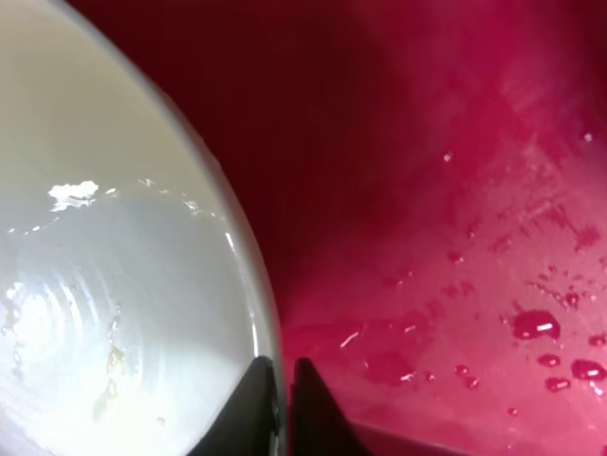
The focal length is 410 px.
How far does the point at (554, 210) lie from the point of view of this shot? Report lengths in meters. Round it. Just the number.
0.08

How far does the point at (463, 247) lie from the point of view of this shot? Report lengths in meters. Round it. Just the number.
0.09

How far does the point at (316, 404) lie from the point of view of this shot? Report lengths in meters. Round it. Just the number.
0.07

